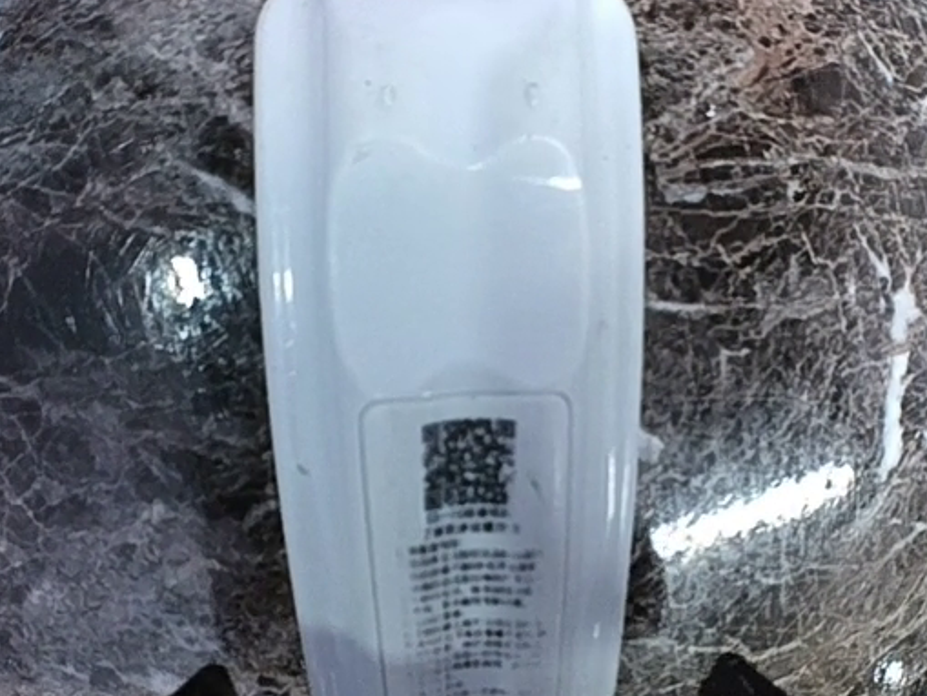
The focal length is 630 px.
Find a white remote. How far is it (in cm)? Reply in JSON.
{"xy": [450, 157], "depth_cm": 6.8}
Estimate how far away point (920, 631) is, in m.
0.116
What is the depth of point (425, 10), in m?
0.065
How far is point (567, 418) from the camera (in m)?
0.073
